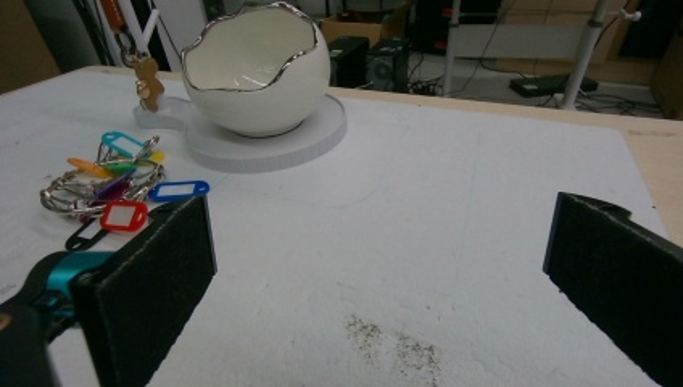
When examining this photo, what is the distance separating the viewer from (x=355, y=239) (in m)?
0.237

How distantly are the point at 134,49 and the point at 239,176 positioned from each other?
0.593 feet

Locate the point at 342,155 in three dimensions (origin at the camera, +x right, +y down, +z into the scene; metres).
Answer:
(0.002, -0.036, 0.324)

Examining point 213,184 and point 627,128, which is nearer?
point 213,184

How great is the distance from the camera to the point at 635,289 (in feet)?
0.224

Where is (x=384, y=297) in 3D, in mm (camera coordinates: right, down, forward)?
(25, 59, 199)

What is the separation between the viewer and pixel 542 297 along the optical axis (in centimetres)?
19.2

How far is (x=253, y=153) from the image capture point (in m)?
0.308

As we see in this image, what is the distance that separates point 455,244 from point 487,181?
0.080 m

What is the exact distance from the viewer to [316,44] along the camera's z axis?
297mm

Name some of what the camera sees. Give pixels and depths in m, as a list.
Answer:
- small brown charm (147, 86): 0.369 m

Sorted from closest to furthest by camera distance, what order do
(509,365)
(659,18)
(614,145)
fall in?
(509,365)
(614,145)
(659,18)

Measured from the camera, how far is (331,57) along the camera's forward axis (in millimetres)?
1575

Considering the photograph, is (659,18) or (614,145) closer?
(614,145)

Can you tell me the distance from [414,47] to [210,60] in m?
2.655

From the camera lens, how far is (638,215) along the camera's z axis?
0.240 m

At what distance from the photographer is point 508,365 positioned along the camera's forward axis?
16.4 centimetres
